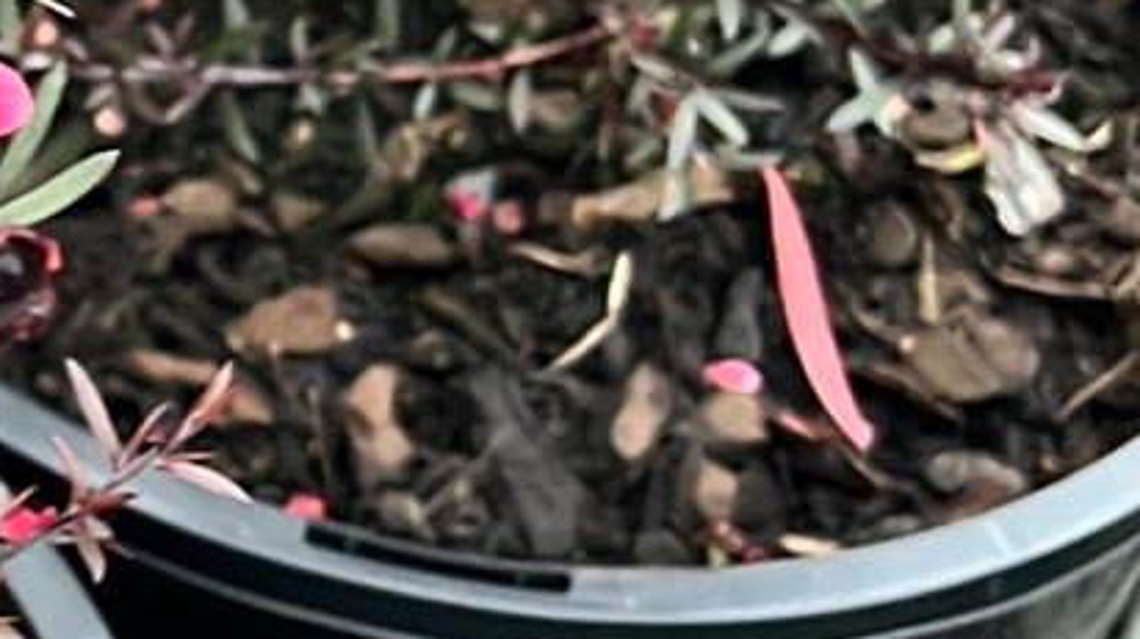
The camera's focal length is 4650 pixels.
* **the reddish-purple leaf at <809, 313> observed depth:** 399 mm
